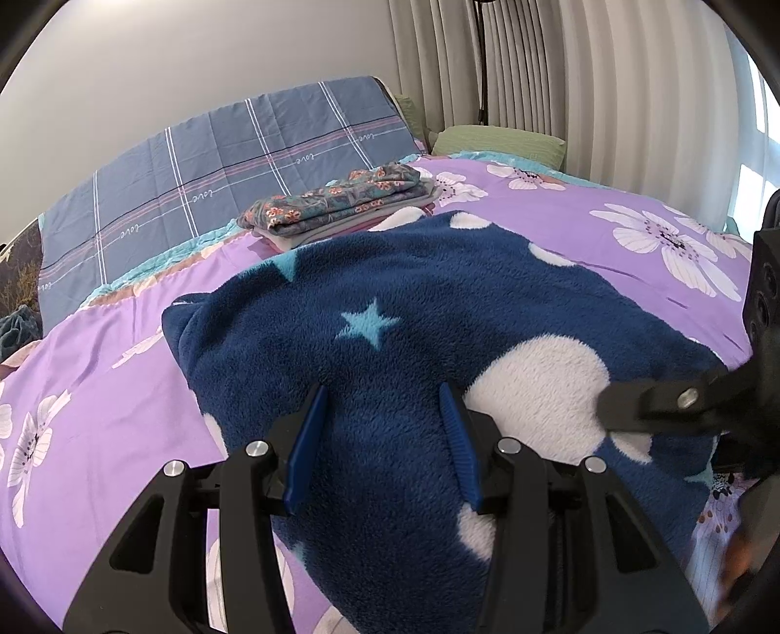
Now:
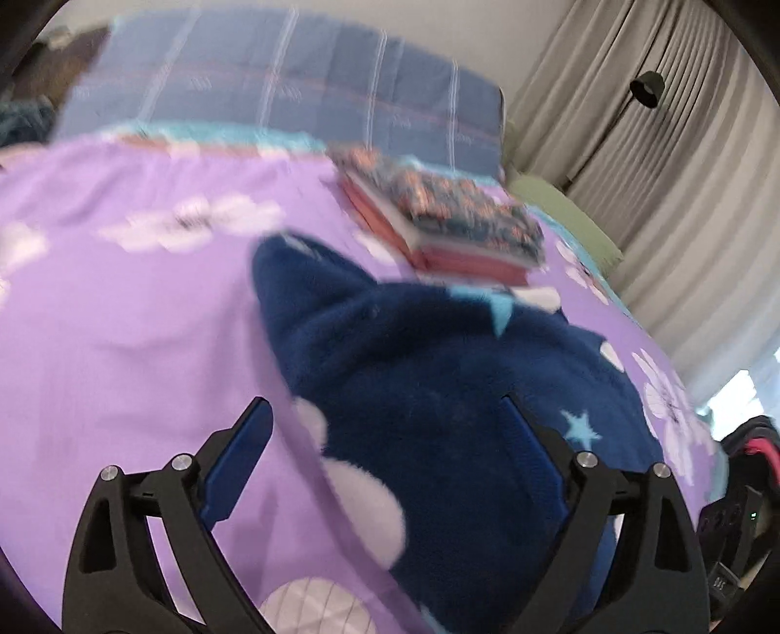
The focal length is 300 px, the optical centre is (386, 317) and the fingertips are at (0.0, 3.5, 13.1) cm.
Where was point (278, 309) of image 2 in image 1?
[172, 347]
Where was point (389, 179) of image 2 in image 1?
[261, 217]
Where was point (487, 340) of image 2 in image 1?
[281, 288]
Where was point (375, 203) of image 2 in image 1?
[270, 239]
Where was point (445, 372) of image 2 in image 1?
[247, 327]
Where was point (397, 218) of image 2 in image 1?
[277, 240]
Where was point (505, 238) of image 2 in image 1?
[373, 197]
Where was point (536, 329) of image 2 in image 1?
[330, 256]
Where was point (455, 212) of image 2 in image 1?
[303, 207]
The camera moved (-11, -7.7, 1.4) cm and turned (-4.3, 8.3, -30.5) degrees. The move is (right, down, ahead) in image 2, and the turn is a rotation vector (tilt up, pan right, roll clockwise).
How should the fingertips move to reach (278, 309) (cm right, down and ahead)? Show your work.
In image 1: (172, 347)
Lens distortion: too large to triangulate
Depth ~ 13.7 cm
Right of the camera ~ -5.1 cm
Down from the camera ~ -0.4 cm
Offset = (right, down, depth) - fingertips = (-5.1, -0.4, 13.7) - (0.0, 3.5, 13.1) = (-5.1, -3.9, 0.6) cm
Would closing now pinch that exact spot? no
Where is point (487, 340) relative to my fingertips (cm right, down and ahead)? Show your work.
In image 1: (281, 288)
Lens distortion: small
Corrected for the turn = (281, 288) rotated by (4.3, -8.3, 30.5) degrees = (268, 199)
Disparity in x = 268 - 487 = -219 px
Pixels from centre = 268 - 386 = -118 px
Depth = (focal length * move right - pixels from centre * move ahead) / disparity = (300 * (-11) - (-118) * 1.4) / (-219) = (-3300 - (-165.2)) / (-219) = -3134.8 / (-219) = 14.3 cm
Right of the camera ~ 5.1 cm
Down from the camera ~ 1.1 cm
Offset = (right, down, depth) - fingertips = (5.1, 1.1, 14.3) - (0.0, 3.5, 13.1) = (5.1, -2.4, 1.2) cm
Would closing now pinch that exact spot? no
